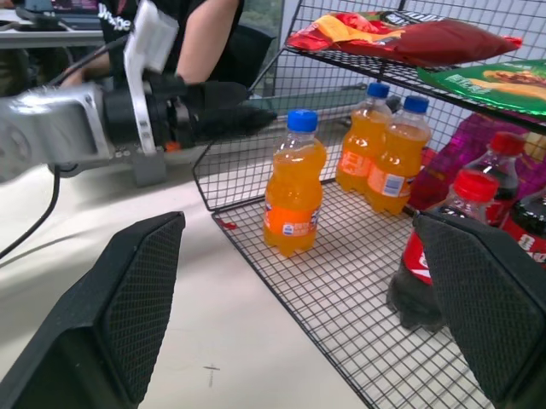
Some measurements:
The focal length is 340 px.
Report the depth value at the point at column 339, row 367. Round it. Answer in a sentence. The point at column 339, row 367 sits about 28 cm away.
How far is the point at column 373, row 268 from me, looking through this camera? Round it. Answer in a sentence. Its depth is about 39 cm.
Can you tell if the point at column 469, row 160 is more than 66 cm away from the camera? (Y/N) N
Quick one: depth of the point at column 210, row 267? Round it. Answer in a sentence. It's 36 cm away.
Give me the range from the camera to the point at column 289, row 360. Round it. Answer in a sentence. It's roughly 28 cm from the lens.
How far away from the viewer does the point at column 208, row 206 sit? Round it. Tell me briefly. About 44 cm.
What distance separates the point at column 241, row 122 from the camera? Round it. Answer in a sentence. That's 31 cm.
